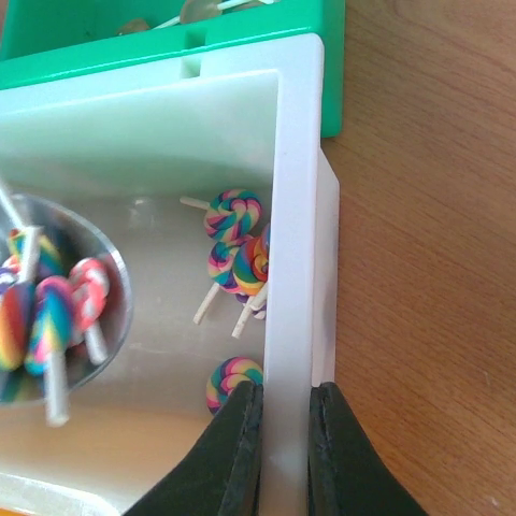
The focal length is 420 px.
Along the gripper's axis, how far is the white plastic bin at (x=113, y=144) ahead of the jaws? About 7.2 cm.
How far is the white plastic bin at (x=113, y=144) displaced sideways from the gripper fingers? 6.0 cm to the left, more or less.
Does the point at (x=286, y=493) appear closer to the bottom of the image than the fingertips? Yes.
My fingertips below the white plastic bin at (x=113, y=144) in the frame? Yes.
